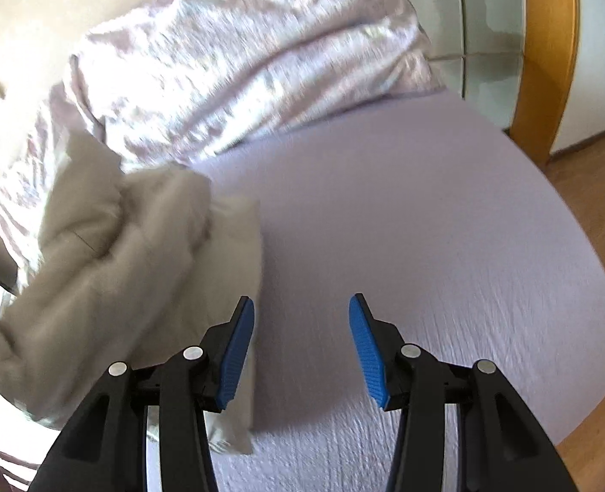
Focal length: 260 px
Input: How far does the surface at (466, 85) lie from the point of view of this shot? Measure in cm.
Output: 73.9cm
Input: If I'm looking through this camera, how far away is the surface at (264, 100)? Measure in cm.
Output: 32.1cm
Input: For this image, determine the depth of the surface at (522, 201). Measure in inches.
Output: 7.1in
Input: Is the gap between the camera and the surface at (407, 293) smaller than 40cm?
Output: yes
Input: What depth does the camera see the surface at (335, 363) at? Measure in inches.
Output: 6.7in
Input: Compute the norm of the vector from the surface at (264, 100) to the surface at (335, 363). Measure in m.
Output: 0.329m
